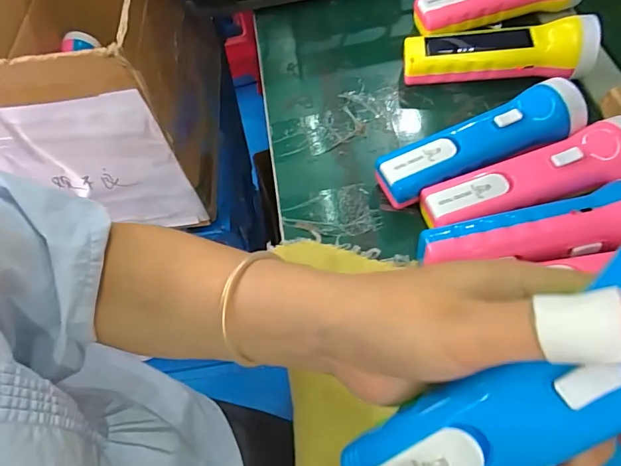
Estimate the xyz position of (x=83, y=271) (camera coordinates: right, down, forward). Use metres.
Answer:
(-0.129, 0.022, 0.258)

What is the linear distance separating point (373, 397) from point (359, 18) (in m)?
0.43

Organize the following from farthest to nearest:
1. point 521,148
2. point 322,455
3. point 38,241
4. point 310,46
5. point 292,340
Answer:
1. point 310,46
2. point 521,148
3. point 322,455
4. point 38,241
5. point 292,340

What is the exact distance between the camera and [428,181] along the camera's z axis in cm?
34.5

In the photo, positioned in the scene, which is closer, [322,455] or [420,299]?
[420,299]

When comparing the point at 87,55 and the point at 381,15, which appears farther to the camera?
the point at 381,15

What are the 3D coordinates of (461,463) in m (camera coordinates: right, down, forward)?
(0.055, 0.084, 0.165)

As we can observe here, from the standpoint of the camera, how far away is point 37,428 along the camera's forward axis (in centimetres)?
21.3

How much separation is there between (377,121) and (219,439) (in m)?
0.32

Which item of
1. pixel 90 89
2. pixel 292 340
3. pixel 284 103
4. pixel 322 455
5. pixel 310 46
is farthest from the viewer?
pixel 310 46

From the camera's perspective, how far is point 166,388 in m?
0.41

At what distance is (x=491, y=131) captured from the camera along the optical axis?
351mm

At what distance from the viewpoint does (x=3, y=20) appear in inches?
22.69

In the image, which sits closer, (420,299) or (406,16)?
(420,299)

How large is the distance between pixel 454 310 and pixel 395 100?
0.31 metres

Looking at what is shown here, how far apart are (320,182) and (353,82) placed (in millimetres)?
123

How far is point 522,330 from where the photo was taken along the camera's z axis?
14.3 centimetres

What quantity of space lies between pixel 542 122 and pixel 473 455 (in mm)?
276

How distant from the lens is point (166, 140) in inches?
17.66

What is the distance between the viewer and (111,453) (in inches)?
12.32

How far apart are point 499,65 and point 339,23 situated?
0.607ft

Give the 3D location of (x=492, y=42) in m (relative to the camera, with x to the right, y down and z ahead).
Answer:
(0.166, -0.173, 0.411)

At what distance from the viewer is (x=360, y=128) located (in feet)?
1.36
